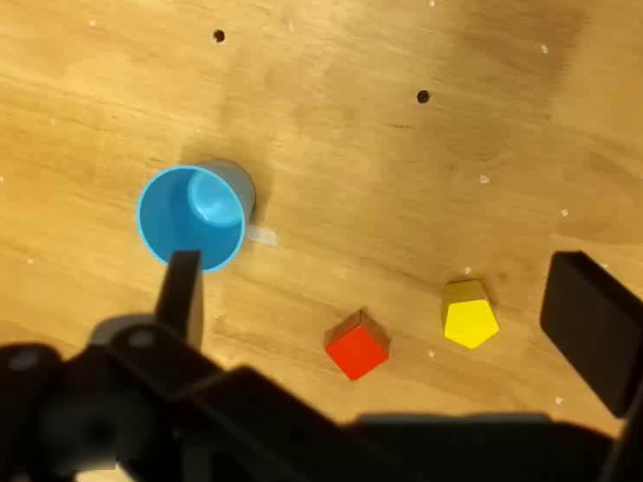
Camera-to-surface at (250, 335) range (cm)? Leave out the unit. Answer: 54.2
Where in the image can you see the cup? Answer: (185, 213)
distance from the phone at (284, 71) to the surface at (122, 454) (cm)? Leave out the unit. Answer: Not visible.
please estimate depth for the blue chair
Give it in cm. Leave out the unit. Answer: Not in frame.
